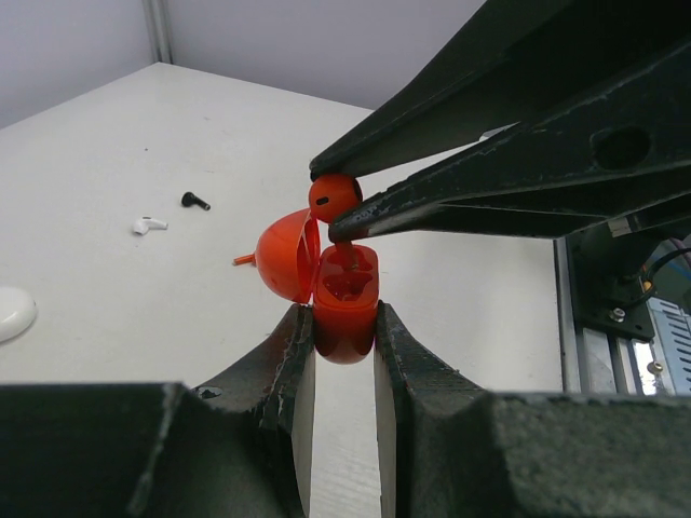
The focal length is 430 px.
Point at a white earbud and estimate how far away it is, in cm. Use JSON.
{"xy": [145, 223], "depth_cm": 42.3}
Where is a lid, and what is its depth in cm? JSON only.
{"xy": [286, 254], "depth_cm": 12.8}
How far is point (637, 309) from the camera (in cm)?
40.9
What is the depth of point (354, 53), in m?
0.701
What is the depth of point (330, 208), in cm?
12.9
